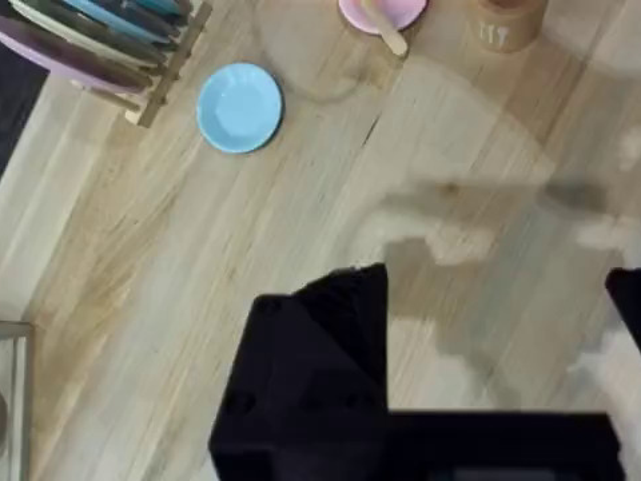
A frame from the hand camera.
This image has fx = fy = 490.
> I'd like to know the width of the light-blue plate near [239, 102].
79mm.
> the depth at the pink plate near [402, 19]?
403mm.
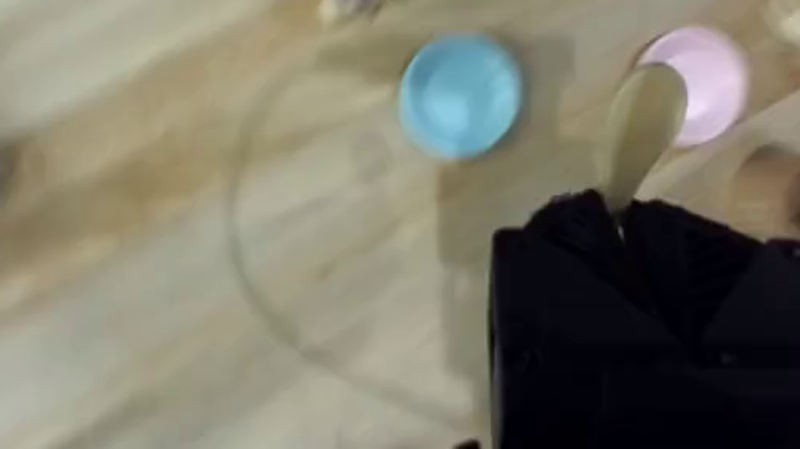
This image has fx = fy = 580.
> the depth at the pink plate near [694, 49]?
403mm.
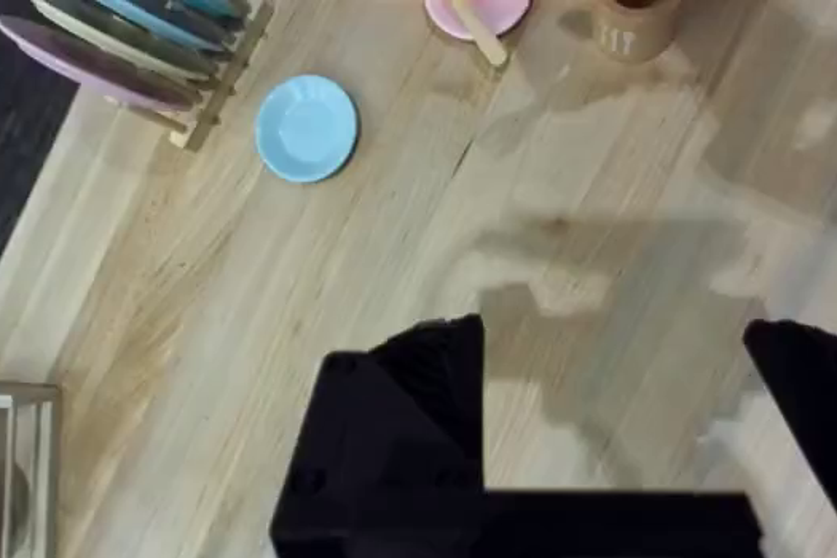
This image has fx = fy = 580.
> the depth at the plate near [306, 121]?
431mm.
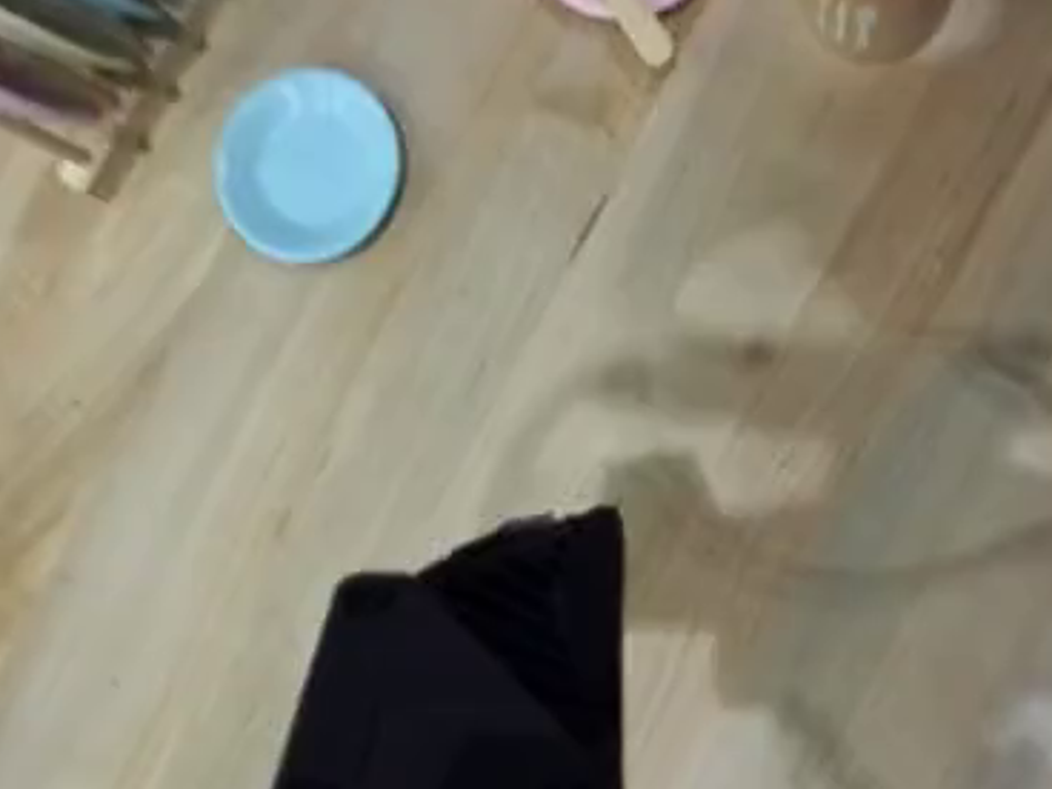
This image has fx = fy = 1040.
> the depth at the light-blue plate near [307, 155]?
430mm.
